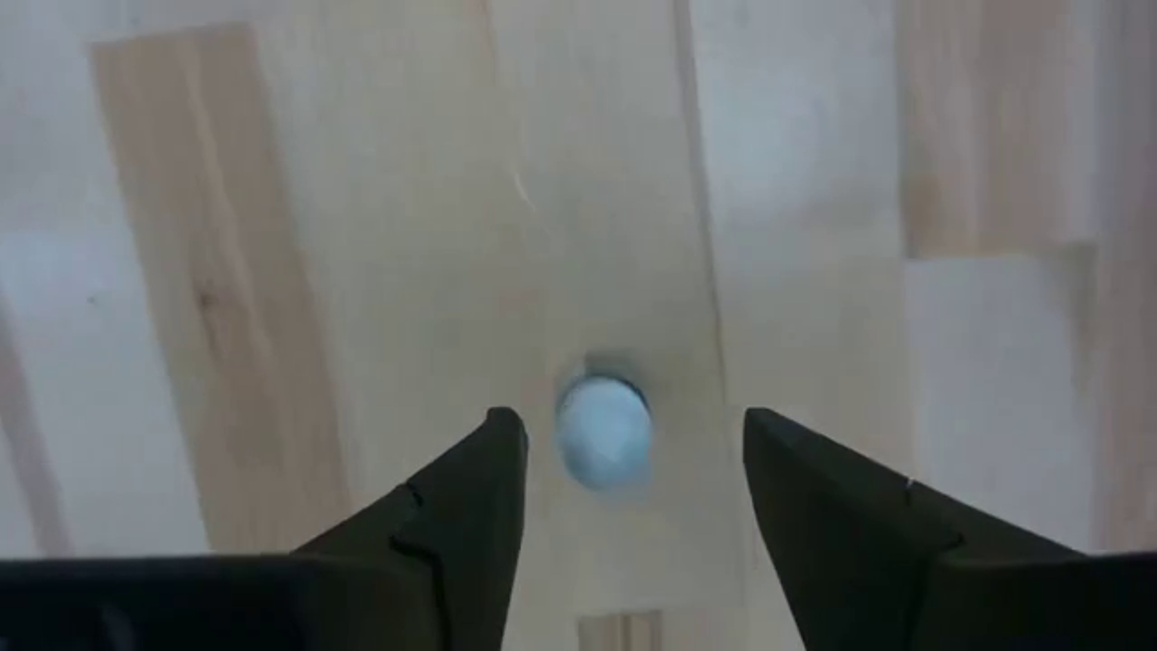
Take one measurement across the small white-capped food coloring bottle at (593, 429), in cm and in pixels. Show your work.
Physical span ≈ 1.9 cm
Edge pixels: (555, 429), (653, 429)
Span in pixels = 653 − 555 = 98 px
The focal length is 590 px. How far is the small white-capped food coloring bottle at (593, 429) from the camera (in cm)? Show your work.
Distance = focal length × physical span / span in pixels = 590 × 1.9 / 98 = 11.4 cm
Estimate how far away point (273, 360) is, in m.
0.141
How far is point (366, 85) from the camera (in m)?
0.132
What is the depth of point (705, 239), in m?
0.136
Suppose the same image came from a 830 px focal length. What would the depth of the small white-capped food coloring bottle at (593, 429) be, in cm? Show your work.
Distance = focal length × physical span / span in pixels = 830 × 1.9 / 98 = 16.1 cm
